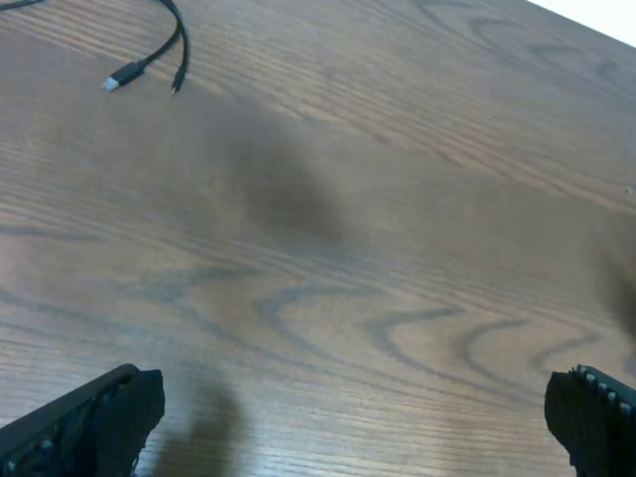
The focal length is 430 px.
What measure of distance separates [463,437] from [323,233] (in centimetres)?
24.6

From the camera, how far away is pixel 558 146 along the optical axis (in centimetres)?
57.3

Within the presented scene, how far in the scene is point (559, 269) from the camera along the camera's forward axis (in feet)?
1.66

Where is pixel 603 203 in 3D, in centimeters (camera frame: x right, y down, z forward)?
(39.6, -4.9, 56.0)

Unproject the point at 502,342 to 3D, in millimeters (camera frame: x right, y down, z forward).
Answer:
(203, 114, 454)

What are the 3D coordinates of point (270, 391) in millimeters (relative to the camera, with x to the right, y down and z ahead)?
(-41, 135, 385)

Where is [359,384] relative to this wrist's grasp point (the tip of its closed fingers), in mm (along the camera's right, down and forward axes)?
(32, 105, 310)

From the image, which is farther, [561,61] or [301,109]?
[561,61]

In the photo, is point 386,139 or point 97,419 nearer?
point 97,419

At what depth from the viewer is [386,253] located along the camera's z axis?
0.46 metres

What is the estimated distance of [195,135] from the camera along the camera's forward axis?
1.465ft

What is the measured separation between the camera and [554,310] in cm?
48.4

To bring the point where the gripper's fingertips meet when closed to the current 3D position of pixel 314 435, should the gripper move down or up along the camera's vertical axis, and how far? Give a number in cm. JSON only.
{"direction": "down", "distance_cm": 14.1}

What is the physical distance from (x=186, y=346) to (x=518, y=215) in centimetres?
40.6

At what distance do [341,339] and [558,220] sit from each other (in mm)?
334

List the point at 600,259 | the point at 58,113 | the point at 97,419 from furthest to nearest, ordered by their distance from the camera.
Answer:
the point at 600,259, the point at 58,113, the point at 97,419

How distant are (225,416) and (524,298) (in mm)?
344

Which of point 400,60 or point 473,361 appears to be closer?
point 473,361

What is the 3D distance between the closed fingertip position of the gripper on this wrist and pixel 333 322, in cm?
32.7

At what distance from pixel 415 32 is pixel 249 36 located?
227 mm

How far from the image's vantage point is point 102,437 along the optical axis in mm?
78

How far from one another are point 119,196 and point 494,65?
0.51 m

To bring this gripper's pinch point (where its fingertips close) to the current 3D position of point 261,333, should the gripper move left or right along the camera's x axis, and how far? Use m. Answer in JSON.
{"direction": "left", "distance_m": 0.059}

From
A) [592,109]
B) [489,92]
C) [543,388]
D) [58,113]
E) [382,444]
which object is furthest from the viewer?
[592,109]

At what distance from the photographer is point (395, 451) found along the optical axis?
1.290 ft

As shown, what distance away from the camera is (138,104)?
0.44 metres

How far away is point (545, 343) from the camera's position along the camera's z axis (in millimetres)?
466
